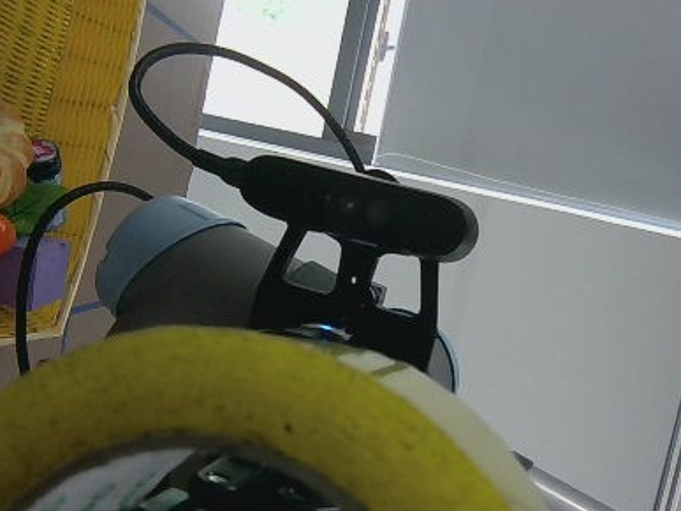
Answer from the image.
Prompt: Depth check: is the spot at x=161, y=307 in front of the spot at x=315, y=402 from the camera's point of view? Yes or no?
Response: no

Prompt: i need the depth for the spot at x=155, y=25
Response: 111.5 centimeters

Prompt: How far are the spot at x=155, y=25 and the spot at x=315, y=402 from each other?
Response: 108.8 centimeters

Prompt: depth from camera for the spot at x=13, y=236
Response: 74.3 centimeters

